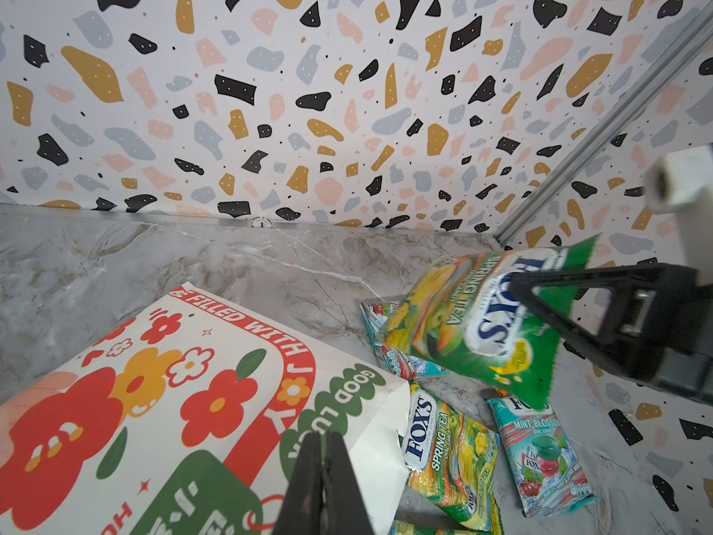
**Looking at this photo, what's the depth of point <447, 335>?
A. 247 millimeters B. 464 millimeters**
A

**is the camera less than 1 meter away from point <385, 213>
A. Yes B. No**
A

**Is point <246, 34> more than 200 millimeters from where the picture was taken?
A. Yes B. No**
A

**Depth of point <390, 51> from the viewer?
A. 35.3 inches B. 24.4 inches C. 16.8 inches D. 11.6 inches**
C

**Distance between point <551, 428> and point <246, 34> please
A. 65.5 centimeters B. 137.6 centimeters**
A

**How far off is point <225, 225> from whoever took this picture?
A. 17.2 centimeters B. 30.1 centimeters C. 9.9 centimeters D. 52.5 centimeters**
D

